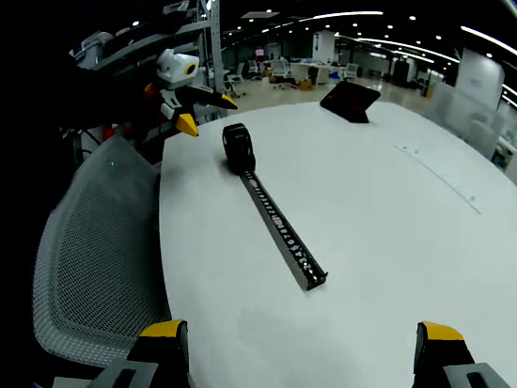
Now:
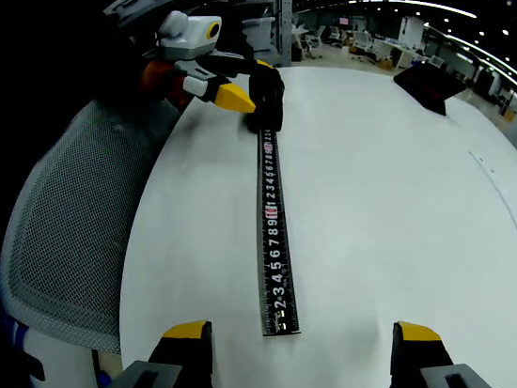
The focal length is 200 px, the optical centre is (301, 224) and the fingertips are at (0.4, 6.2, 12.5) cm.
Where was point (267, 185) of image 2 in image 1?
[266, 206]
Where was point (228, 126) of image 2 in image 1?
[210, 166]
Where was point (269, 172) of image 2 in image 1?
[263, 198]
